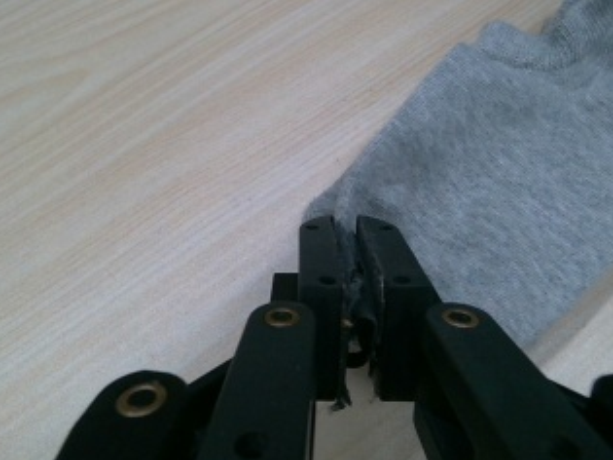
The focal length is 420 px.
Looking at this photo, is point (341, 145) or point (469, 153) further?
point (341, 145)

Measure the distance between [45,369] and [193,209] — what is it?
0.065 meters

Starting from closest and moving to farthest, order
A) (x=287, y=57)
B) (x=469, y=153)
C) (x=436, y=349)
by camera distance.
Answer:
(x=436, y=349) < (x=469, y=153) < (x=287, y=57)

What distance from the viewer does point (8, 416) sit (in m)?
0.119

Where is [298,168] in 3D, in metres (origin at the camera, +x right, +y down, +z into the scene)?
(-0.003, -0.022, 0.151)

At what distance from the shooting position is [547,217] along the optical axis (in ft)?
0.393

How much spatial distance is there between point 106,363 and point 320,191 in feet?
0.281

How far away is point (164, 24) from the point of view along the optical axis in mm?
192

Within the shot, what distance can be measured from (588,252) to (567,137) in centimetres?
4.5

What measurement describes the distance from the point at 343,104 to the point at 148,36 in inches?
3.78

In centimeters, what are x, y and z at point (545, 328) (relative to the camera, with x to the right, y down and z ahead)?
(5.9, 2.4, 10.3)

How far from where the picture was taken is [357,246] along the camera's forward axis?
0.342 ft

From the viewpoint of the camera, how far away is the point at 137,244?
14.1cm

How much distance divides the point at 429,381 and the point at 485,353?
1.6cm

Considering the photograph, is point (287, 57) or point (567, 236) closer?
point (567, 236)

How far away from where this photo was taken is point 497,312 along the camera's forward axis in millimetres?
103

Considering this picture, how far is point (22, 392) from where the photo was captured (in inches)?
4.79

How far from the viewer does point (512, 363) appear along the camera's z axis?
5.9 cm

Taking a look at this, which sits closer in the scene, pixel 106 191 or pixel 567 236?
pixel 567 236

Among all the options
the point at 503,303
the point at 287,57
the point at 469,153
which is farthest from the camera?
the point at 287,57

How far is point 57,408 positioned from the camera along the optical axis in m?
0.119

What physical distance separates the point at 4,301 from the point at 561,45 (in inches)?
8.48

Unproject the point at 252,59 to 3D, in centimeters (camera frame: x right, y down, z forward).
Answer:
(-2.3, -7.2, 17.8)
